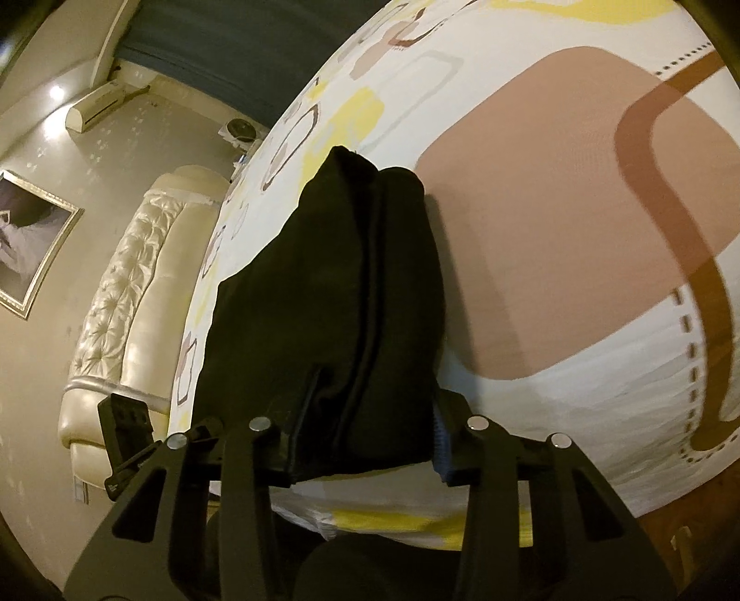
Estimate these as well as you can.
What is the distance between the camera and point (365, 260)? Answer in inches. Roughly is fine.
5
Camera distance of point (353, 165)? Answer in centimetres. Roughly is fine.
15
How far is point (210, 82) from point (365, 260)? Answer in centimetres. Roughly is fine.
336
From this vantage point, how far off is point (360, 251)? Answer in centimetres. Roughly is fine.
12
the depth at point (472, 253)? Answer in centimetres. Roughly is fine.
14
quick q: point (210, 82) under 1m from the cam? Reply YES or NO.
NO
